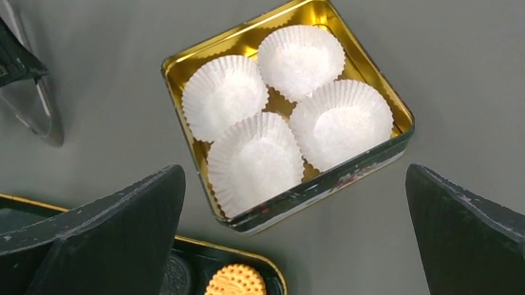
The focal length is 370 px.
> Suppose the orange round cookie is slid to the left in the camera's view while the gripper stays still. Relative to the gripper, is the orange round cookie moving away from it or toward it?
away from it
> If a wipe transition reveals the image starting from the left edge, is the gripper revealed after or before the orange round cookie?
after
